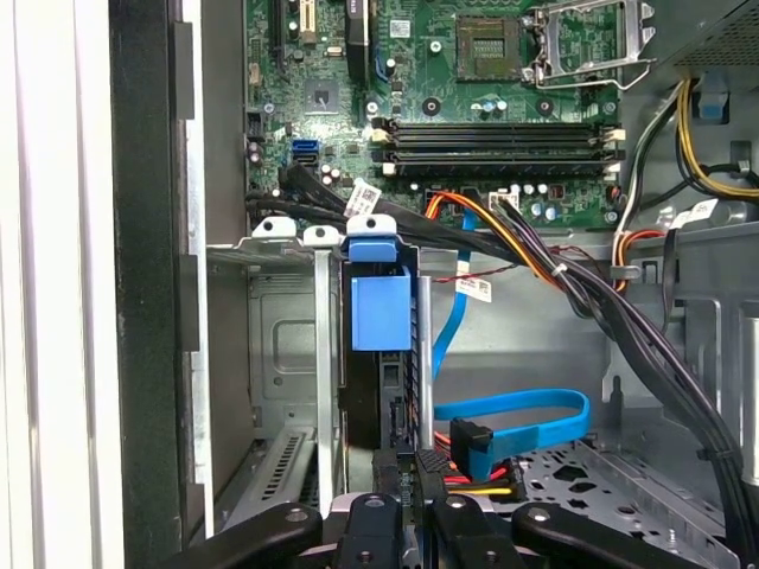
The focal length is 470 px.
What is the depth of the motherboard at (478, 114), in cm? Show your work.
Actual size ~ 24.6 cm
Edges: (246, 114), (617, 114)
Size in the image = 617 - 246 = 371 px
Depth = focal length * actual size / size in the image = 470 * 24.6 / 371 = 31.2 cm
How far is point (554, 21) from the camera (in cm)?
30.9
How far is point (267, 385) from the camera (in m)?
0.32
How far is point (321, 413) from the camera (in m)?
0.17
